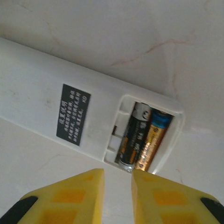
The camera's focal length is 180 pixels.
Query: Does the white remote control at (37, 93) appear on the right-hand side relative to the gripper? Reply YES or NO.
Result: NO.
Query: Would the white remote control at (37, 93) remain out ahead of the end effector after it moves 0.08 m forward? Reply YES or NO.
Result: NO.
